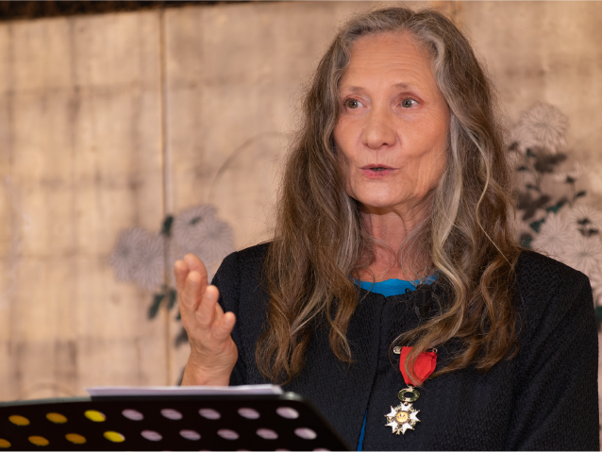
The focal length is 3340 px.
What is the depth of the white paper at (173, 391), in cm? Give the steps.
Endpoints: (87, 391), (282, 389)
Real size ≈ 18.6 cm
Size in pixels = √((282 - 87)² + (391 - 389)²) = 195 px
Depth = focal length · real size / size in pixels = 3340 · 18.6 / 195 = 318.6 cm
